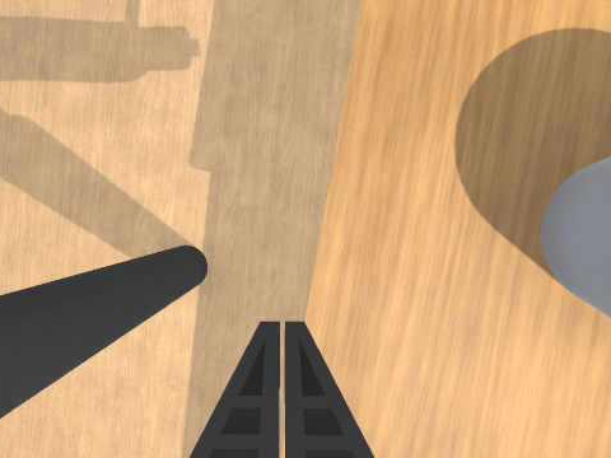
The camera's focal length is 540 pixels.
Compare the surface at (200,410) with the surface at (407,160): which one is closer to the camera? Answer: surface at (407,160)
What distance separates the surface at (407,160) from the surface at (94,176), in centimetres? No need to be exact. Number only. Answer: 98
How far from the camera would you say the surface at (400,52) is, in centimetres? No need to be exact. Number only. Answer: 24
What's the range from the camera to the surface at (172,206), in centimetres? No need to be exact. Number only. Answer: 109
I'd like the distance from the camera to the surface at (292,152). [centimetres] No need to be exact. Number only. Answer: 108
Can you tell how far the surface at (94,176) is from the camera, in centimetres? No need to be exact. Number only. Answer: 109
Camera-to-surface at (388,97) range, in centimetres? No need to be exact. Number only. Answer: 24
